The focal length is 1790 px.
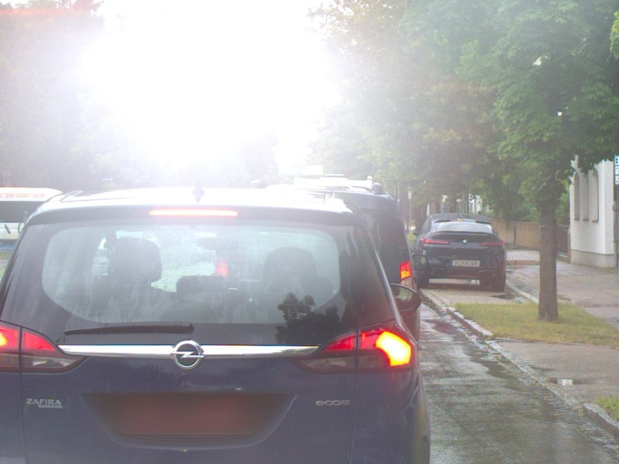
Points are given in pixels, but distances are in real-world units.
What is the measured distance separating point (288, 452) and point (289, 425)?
0.09 m

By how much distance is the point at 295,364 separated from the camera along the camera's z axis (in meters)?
6.28

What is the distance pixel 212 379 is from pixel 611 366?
1273 cm

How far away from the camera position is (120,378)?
20.4ft

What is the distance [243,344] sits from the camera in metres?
6.26

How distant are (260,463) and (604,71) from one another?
17.8m

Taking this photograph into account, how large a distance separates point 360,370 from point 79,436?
39.8 inches

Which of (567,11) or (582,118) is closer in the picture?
(567,11)

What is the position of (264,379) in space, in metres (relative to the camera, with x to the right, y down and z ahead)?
(-0.16, 0.51, 6.24)

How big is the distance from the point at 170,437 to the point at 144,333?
37 cm

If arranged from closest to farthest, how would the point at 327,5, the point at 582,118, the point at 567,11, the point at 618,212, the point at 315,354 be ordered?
the point at 315,354 → the point at 567,11 → the point at 582,118 → the point at 618,212 → the point at 327,5

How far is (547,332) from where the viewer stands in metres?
22.7

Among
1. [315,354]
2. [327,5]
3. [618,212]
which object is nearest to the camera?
[315,354]

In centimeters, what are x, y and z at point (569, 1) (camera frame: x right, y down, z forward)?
(333, -294, 2286)

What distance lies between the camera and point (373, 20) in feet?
162

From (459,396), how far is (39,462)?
1.49 meters

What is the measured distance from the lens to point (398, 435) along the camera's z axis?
634 cm

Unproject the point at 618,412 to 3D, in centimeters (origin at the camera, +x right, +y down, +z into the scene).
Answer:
(233, 136, 1346)

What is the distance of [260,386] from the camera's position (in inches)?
246

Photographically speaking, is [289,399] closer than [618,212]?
Yes

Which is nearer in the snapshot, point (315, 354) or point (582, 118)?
point (315, 354)

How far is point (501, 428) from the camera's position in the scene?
6.31 metres

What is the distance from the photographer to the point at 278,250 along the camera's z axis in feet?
20.6
